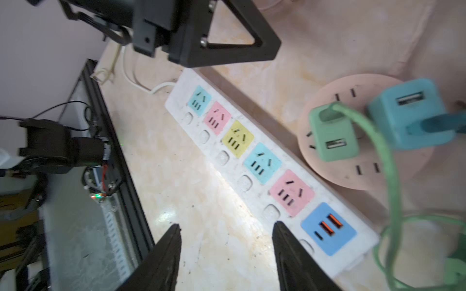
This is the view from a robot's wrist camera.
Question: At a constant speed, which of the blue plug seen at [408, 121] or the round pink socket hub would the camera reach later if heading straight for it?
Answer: the round pink socket hub

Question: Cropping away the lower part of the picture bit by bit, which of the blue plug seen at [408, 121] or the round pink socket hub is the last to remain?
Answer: the blue plug

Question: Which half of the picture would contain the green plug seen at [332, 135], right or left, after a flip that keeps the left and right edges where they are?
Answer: right

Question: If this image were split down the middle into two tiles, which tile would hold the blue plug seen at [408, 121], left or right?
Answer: right

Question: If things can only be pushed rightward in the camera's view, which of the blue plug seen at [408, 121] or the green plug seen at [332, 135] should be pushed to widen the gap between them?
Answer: the blue plug

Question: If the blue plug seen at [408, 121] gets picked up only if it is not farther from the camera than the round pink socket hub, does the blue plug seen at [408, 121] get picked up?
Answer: yes

